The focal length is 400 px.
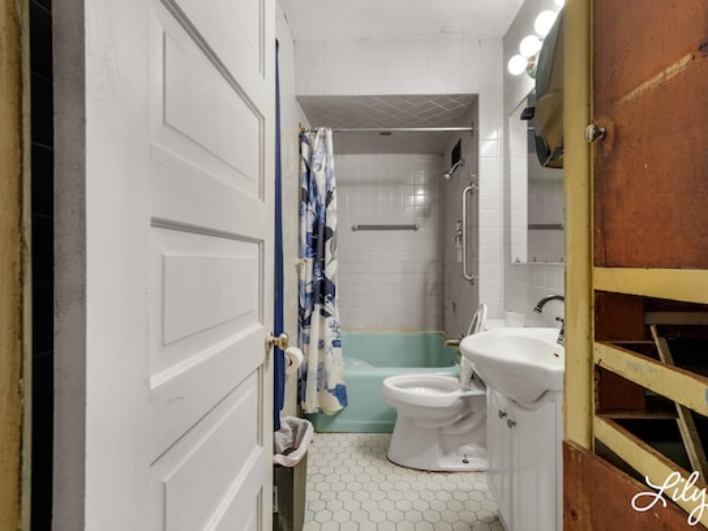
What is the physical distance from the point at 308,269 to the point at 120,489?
6.43ft

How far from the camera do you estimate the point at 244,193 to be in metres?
0.84

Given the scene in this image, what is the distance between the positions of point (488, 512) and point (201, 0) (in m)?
1.98

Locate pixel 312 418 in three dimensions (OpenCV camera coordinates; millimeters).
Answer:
(-250, 931, 2465)

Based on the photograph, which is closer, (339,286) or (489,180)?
(489,180)

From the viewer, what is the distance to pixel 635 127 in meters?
0.54

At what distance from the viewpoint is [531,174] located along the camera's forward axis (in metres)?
2.03

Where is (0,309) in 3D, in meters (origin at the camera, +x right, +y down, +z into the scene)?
(-0.29, 0.04, 0.34)

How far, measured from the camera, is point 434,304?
3.66 meters

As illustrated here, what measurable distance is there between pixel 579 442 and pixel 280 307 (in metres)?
1.07

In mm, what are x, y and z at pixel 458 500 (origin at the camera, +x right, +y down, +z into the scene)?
(467, 1043, 1766)

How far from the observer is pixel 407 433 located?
6.73ft

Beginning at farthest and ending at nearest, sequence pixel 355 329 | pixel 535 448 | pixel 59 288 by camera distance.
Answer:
pixel 355 329 > pixel 535 448 > pixel 59 288

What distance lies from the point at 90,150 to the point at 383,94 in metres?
2.29

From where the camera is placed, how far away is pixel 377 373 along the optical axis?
2499 millimetres

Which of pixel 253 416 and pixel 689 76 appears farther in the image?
pixel 253 416

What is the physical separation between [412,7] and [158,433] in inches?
89.5

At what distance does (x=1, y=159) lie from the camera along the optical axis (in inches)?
13.2

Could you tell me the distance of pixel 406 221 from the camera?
3.69 m

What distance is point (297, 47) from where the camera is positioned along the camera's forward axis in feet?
8.05

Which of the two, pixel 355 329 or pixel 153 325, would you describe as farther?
pixel 355 329

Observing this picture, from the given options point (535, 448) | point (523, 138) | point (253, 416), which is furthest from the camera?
point (523, 138)

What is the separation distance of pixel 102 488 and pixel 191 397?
0.20 metres
